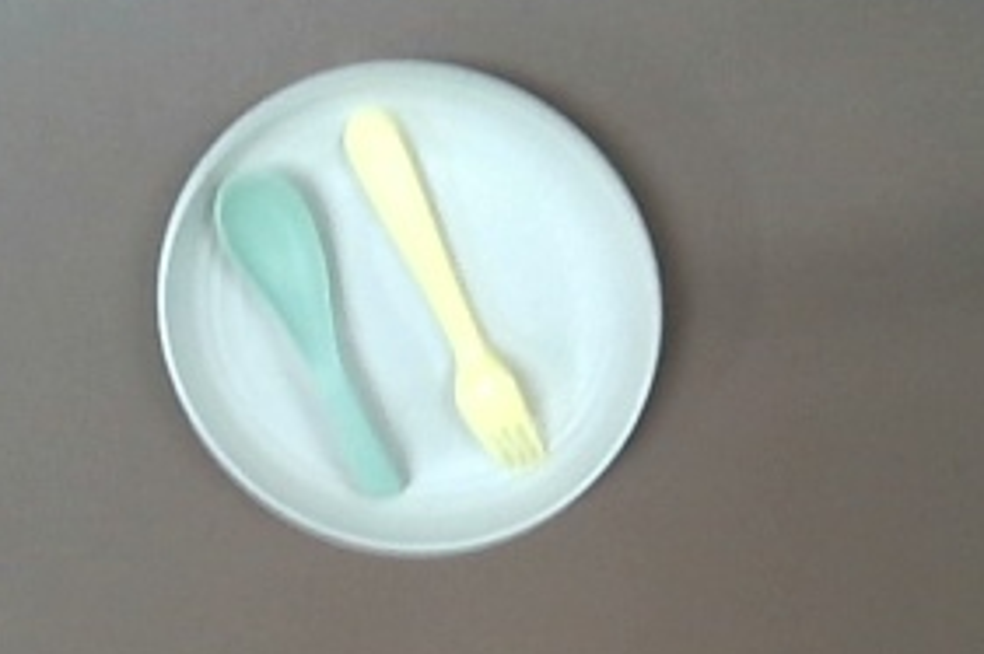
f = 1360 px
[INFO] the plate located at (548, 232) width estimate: 7.8 in
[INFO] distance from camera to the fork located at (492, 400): 21.6 in
